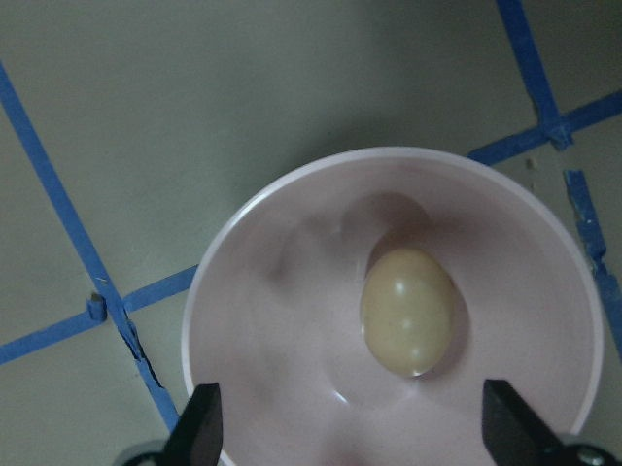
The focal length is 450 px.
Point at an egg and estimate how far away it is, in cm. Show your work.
Position in the image: (409, 291)
Endpoints: (402, 375), (412, 249)
Span in the image = sqrt((412 - 402)^2 + (375 - 249)^2) = 126 px
Physical span: about 5.5 cm
Depth = focal length * physical span / span in the image = 450 * 5.5 / 126 = 19.6 cm
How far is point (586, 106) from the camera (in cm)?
20.6
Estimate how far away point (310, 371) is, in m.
0.225
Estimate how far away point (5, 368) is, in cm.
25.3
